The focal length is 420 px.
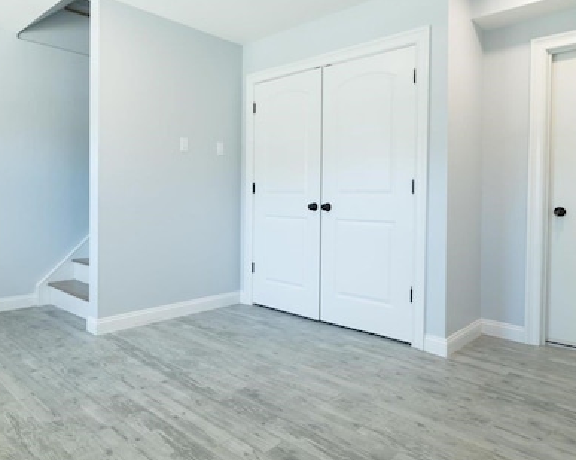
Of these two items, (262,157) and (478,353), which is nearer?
(478,353)

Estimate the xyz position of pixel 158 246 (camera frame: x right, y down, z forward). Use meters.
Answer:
(-1.06, 0.13, 3.34)

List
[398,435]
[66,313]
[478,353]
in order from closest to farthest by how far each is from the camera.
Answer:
[398,435], [478,353], [66,313]

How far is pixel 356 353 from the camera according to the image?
2.89 metres

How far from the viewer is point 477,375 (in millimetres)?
2609

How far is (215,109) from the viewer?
145 inches

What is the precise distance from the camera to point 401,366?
2.70 meters

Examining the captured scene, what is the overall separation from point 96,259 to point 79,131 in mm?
1748

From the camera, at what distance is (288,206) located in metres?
3.67

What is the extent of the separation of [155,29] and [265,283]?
2365mm

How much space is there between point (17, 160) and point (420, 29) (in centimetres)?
349

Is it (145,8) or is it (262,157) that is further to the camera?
(262,157)

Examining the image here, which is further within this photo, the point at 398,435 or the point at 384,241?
the point at 384,241

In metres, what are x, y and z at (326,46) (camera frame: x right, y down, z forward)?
(0.29, -1.46, 3.29)

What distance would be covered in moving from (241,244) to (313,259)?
83cm

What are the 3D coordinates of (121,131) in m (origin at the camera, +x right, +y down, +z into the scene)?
(-1.26, -0.74, 3.00)

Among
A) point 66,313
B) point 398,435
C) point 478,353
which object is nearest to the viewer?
point 398,435

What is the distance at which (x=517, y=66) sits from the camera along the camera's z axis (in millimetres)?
3113

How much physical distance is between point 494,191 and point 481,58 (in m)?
0.98

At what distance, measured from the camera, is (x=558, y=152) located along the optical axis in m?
3.11

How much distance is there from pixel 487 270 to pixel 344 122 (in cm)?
152

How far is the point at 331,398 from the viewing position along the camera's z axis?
2249 millimetres

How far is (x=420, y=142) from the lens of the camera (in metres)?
2.87
